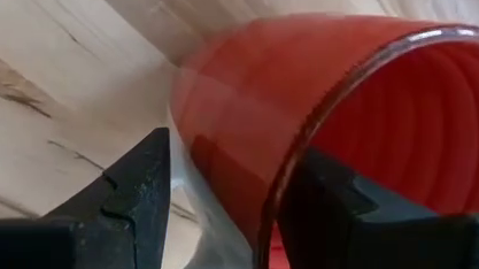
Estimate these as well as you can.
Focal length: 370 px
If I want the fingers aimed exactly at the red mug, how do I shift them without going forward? 7.1 cm to the right and 0.3 cm up to line up with the red mug.
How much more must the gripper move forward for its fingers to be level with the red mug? Close to 3.1 cm.
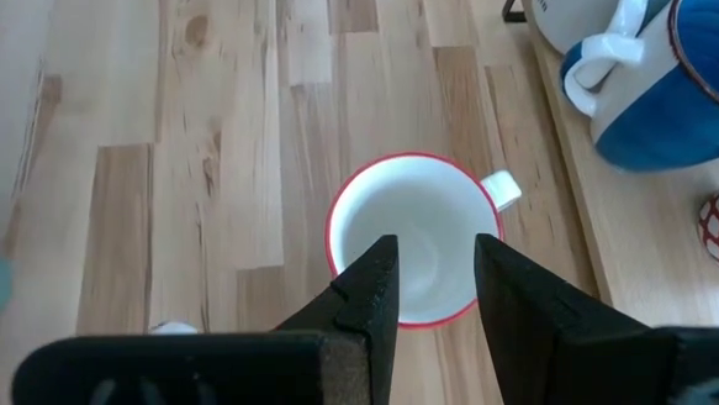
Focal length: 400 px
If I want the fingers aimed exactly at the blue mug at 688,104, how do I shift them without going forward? 12.7 cm to the right and 2.5 cm up to line up with the blue mug at 688,104.
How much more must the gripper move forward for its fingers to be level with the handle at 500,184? Close to 10.3 cm.
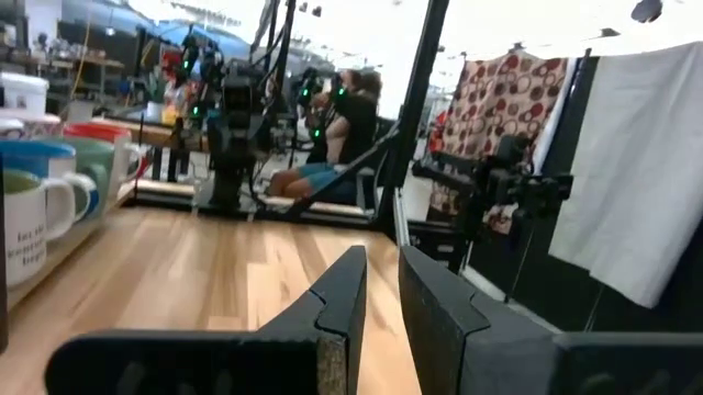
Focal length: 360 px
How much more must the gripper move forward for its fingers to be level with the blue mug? Close to 25.7 cm.
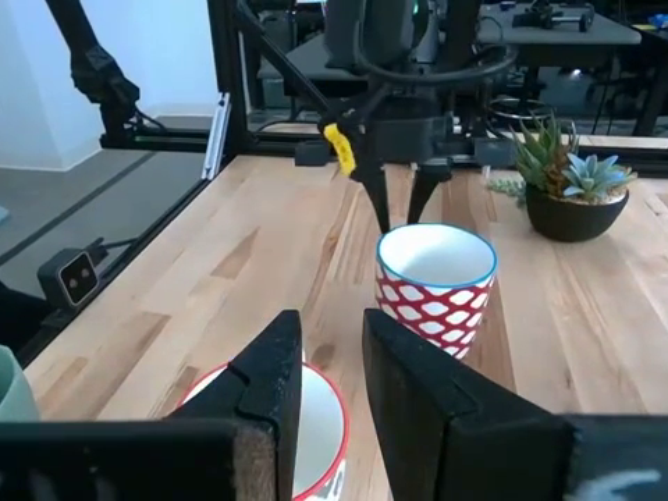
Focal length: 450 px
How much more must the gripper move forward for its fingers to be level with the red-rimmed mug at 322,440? Close to 6.6 cm.
